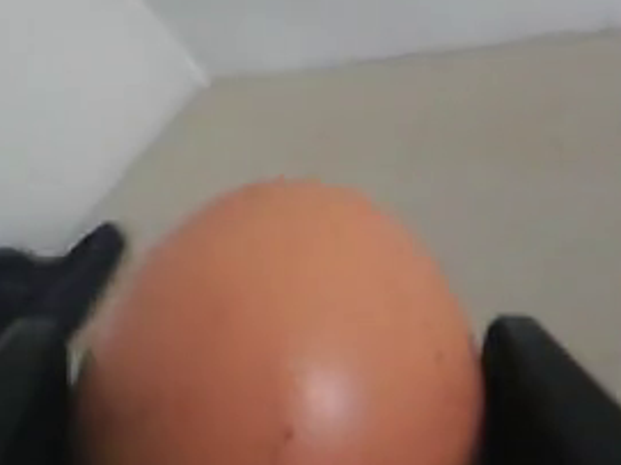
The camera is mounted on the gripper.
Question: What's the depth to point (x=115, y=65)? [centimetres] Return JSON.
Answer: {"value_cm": 87.2}

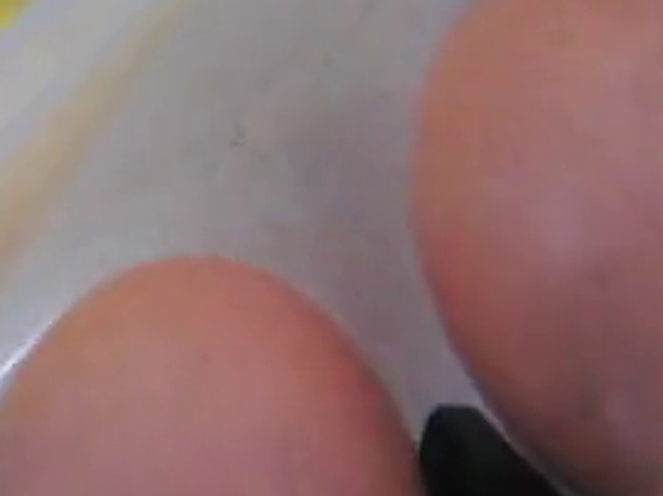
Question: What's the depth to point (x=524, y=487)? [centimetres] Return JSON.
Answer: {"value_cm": 10.2}

